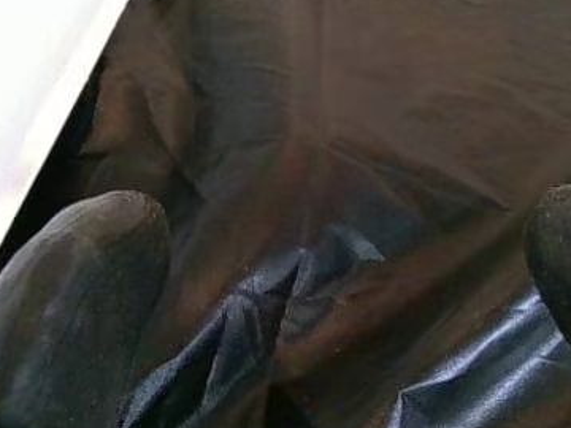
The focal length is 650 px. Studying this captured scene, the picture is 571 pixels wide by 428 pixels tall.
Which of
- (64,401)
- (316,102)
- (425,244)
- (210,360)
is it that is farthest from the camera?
(316,102)

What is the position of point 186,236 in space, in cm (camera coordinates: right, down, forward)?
(-3.6, 0.8, 24.1)

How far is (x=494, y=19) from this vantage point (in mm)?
386

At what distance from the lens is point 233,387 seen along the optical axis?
199 mm

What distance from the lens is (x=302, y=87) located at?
31.7cm

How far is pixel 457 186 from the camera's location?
271 mm

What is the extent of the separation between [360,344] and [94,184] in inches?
4.88

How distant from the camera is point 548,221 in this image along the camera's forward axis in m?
0.095

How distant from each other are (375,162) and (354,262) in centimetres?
5.9

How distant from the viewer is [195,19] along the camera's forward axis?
14.08 inches

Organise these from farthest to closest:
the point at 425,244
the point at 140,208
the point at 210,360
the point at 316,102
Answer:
1. the point at 316,102
2. the point at 425,244
3. the point at 210,360
4. the point at 140,208

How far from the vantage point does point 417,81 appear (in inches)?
12.96

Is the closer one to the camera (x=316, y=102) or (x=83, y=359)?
(x=83, y=359)

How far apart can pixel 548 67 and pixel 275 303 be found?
223 mm

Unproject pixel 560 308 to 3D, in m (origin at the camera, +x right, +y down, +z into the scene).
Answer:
(0.039, 0.013, 0.091)

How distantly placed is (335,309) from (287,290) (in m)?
0.018

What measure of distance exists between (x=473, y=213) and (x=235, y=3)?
0.196 m

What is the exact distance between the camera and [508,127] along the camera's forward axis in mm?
305

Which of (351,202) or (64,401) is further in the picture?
(351,202)

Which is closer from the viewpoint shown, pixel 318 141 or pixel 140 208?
pixel 140 208

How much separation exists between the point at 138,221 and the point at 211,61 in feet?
0.825

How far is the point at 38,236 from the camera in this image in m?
0.081

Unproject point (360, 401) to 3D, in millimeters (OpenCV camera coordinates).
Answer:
(23, 57, 198)
